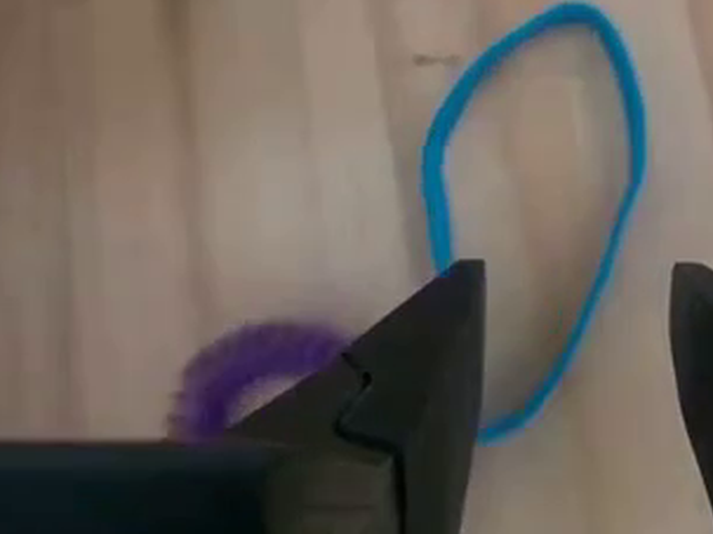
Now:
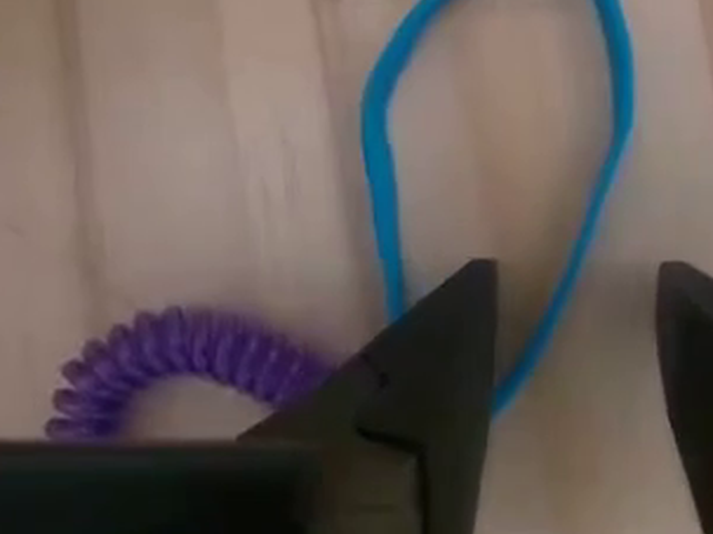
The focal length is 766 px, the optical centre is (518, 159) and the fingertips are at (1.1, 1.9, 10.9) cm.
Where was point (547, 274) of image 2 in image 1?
[576, 293]
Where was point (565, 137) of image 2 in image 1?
[591, 180]
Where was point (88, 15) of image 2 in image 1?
[202, 86]
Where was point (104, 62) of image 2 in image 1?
[215, 124]
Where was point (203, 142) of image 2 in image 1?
[291, 186]
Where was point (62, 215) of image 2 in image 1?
[178, 248]
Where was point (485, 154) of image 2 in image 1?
[525, 194]
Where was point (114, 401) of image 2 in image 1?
[218, 400]
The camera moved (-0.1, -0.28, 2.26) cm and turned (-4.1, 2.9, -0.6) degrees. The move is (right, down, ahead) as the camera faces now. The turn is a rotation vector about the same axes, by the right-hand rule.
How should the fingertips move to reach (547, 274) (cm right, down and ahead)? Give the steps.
Match in image 1: (576, 293)
Lens distortion: small
With the camera's turn undone = (576, 293) rotated by (4.1, -2.9, 0.6) degrees = (536, 237)
Disparity in y = 237 - 274 = -37 px
Pixels from centre = 237 - 159 = 78 px
Depth = (focal length * move down - pixels from centre * move ahead) / disparity = (766 * (-0.28) - 78 * 2.26) / (-37) = (-214.48 - 176.28) / (-37) = -390.76 / (-37) = 10.6 cm
Right of the camera = (x - centre x) * depth / focal length = (547 - 518) * 10.6 / 766 = 0.4 cm
Down from the camera = (y - centre y) * depth / focal length = (274 - 159) * 10.6 / 766 = 1.6 cm
Offset = (right, down, depth) - fingertips = (0.4, 1.6, 10.6) - (1.1, 1.9, 10.9) = (-0.7, -0.3, -0.3) cm
Between the fingers? yes
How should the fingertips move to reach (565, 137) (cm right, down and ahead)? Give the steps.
Match in image 1: (591, 180)
Lens distortion: small
With the camera's turn undone = (591, 180) rotated by (4.1, -2.9, 0.6) degrees = (552, 126)
Disparity in x = 552 - 565 = -13 px
Pixels from centre = 552 - 518 = 34 px
Depth = (focal length * move right - pixels from centre * move ahead) / disparity = (766 * (-0.1) - 34 * 2.26) / (-13) = (-76.6 - 76.84) / (-13) = -153.44 / (-13) = 11.8 cm
Right of the camera = (x - centre x) * depth / focal length = (565 - 518) * 11.8 / 766 = 0.7 cm
Down from the camera = (y - centre y) * depth / focal length = (137 - 159) * 11.8 / 766 = -0.3 cm
Offset = (right, down, depth) - fingertips = (0.7, -0.3, 11.8) - (1.1, 1.9, 10.9) = (-0.4, -2.2, 0.9) cm
Between the fingers? no
